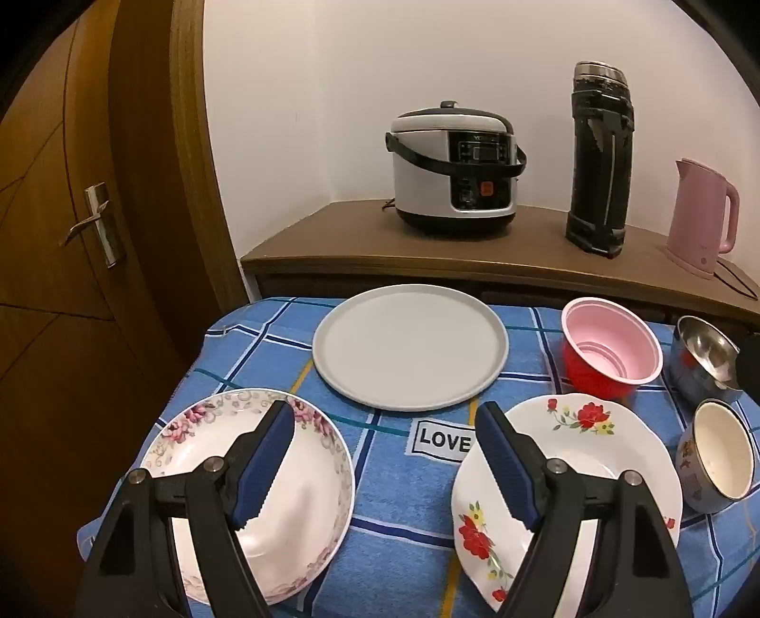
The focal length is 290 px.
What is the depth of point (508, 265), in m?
0.35
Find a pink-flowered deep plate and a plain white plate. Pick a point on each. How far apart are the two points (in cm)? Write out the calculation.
Pink-flowered deep plate: pixel (299, 528), depth: about 14.9 cm
Plain white plate: pixel (404, 348), depth: about 29.5 cm
Gap in the image plane: about 13.1 cm
Depth gap = 29.5 - 14.9 = 14.6 cm
Straight-line distance = sqrt(gap in the image plane^2 + depth gap^2) = sqrt(13.1^2 + 14.6^2) = 19.6 cm
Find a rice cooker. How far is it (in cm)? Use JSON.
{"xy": [457, 159], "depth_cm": 34.6}
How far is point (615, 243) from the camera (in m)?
0.35
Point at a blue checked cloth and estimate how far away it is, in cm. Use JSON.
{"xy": [394, 565], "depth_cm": 13.2}
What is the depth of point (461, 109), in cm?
32.6
